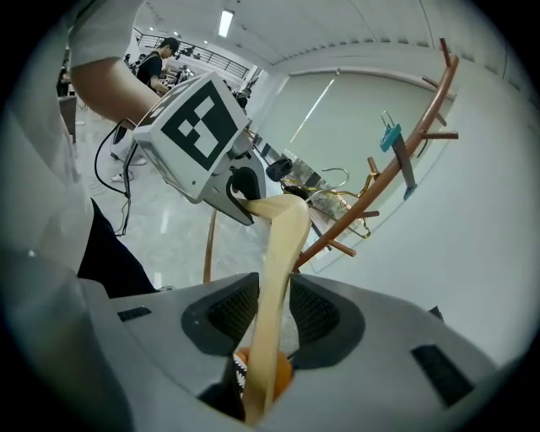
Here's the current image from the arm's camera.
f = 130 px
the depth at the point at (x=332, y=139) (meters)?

Its depth is about 1.410 m.

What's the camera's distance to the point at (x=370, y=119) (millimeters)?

1007 mm from the camera.

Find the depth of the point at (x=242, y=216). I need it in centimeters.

18.7 cm or so.

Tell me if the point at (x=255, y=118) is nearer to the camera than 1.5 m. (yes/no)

No.

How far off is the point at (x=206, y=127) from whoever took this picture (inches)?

Somewhere near 3.1 in.

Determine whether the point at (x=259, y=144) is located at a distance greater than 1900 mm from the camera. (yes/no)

Yes.

